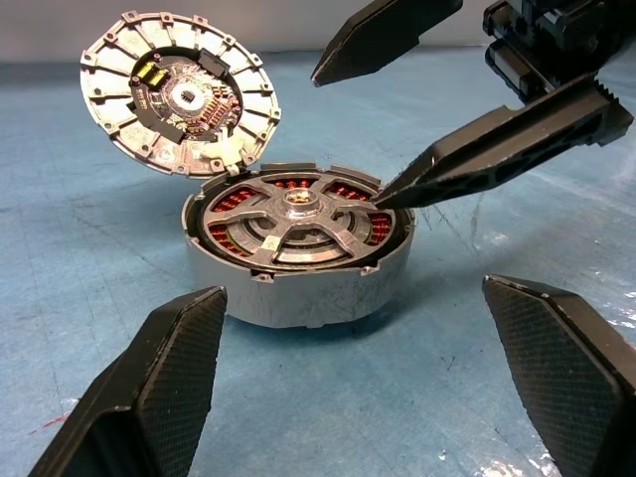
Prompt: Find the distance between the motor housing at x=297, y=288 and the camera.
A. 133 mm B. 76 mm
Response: A

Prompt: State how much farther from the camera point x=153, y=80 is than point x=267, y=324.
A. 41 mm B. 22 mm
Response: A

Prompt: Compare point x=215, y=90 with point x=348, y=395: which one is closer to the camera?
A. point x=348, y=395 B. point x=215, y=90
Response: A

